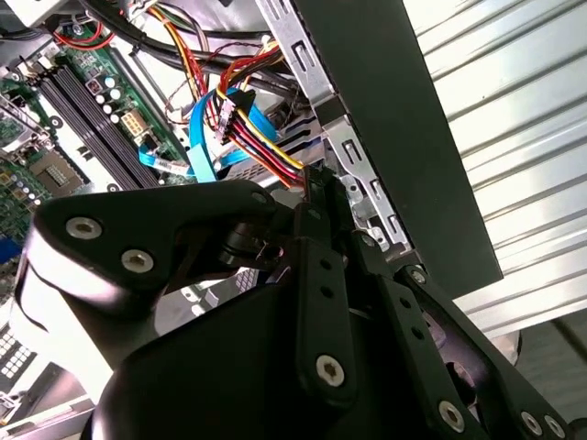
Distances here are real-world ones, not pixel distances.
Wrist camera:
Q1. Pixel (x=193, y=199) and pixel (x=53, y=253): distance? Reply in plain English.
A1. Pixel (x=193, y=199) and pixel (x=53, y=253) are 1.4 inches apart.

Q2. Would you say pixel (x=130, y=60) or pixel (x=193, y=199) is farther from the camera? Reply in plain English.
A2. Between pixel (x=130, y=60) and pixel (x=193, y=199), the object deeper in the scene is pixel (x=130, y=60).

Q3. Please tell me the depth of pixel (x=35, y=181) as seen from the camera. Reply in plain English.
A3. In this image, the depth of pixel (x=35, y=181) is roughly 13.8 inches.

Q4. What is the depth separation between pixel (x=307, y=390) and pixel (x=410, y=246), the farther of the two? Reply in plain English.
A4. The front-to-back separation from pixel (x=307, y=390) back to pixel (x=410, y=246) is 5.3 inches.

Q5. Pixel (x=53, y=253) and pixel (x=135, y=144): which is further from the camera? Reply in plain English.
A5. Measured from the camera, the farther of pixel (x=53, y=253) and pixel (x=135, y=144) is pixel (x=135, y=144).

